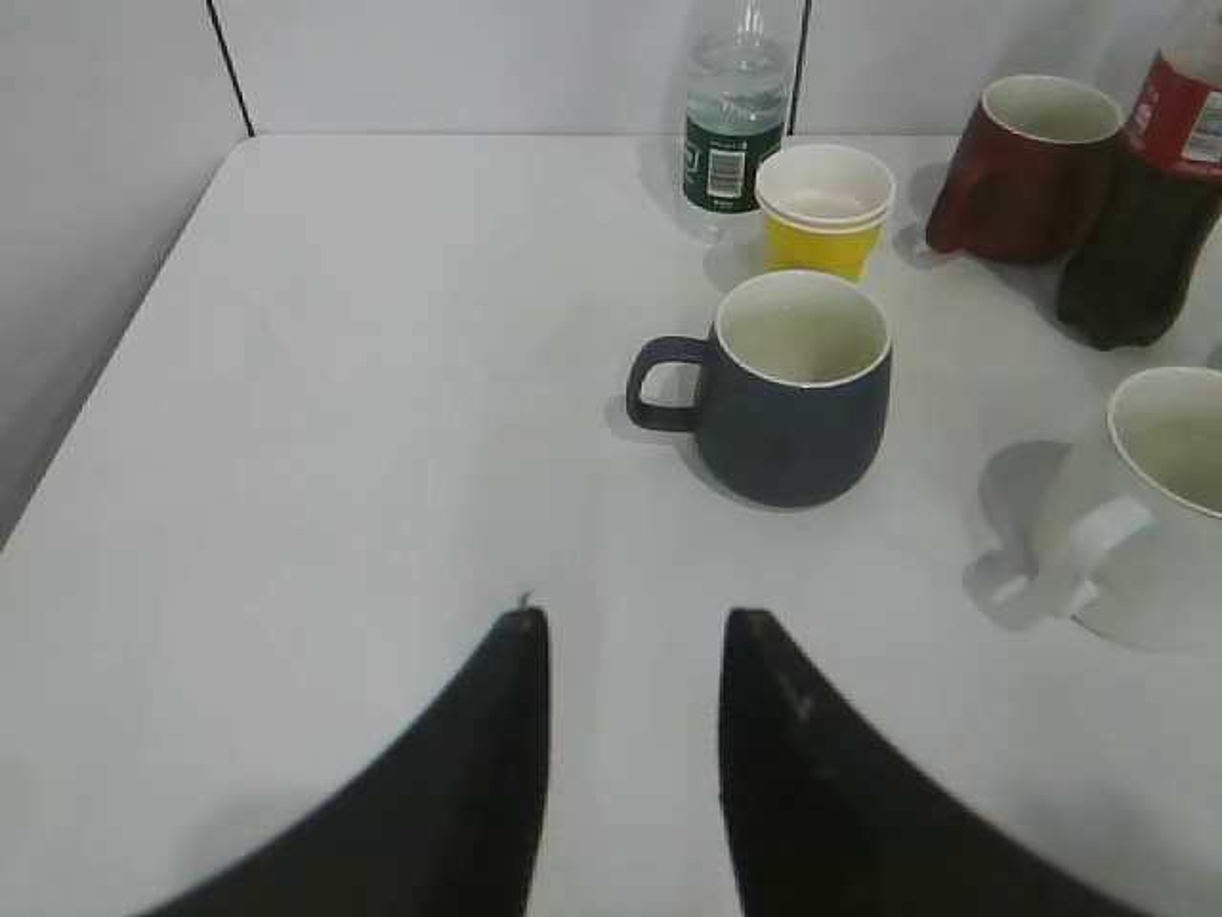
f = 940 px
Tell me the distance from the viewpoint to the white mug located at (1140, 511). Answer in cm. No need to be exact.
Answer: 34 cm
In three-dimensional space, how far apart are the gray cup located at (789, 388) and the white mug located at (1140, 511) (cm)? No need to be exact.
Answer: 13 cm
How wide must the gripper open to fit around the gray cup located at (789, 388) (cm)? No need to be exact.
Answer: 9 cm
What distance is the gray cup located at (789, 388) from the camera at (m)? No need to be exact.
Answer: 0.39 m
